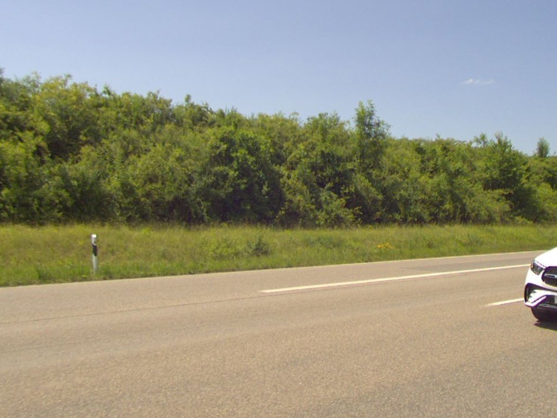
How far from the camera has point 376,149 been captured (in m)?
32.7

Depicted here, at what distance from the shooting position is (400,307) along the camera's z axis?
9.26 meters

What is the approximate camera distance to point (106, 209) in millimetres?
22145

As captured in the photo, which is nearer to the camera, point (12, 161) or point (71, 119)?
point (12, 161)

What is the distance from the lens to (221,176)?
83.9 ft

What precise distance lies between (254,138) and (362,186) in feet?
23.6

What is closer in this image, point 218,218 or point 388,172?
point 218,218

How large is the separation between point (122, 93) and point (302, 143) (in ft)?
31.5

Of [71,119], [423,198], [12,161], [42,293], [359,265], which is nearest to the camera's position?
[42,293]

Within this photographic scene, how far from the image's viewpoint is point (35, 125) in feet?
71.9

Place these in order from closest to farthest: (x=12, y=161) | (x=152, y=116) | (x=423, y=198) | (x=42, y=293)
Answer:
(x=42, y=293) < (x=12, y=161) < (x=152, y=116) < (x=423, y=198)

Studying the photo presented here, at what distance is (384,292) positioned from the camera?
11.1 m

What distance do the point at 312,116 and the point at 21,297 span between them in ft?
93.7

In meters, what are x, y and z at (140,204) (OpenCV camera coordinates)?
(-5.47, -0.16, 22.76)

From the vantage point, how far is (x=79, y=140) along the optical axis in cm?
2480

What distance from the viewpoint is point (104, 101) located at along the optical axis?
28070 mm

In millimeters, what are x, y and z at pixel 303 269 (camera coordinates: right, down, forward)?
(721, 1660, 16080)

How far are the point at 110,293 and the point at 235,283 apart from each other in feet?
9.11

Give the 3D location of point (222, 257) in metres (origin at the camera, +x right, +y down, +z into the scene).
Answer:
(-1.88, 1.60, 19.44)

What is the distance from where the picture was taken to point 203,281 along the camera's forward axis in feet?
43.2

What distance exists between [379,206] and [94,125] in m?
15.1

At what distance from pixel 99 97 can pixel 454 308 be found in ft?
76.8

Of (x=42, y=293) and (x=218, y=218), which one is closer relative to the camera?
(x=42, y=293)
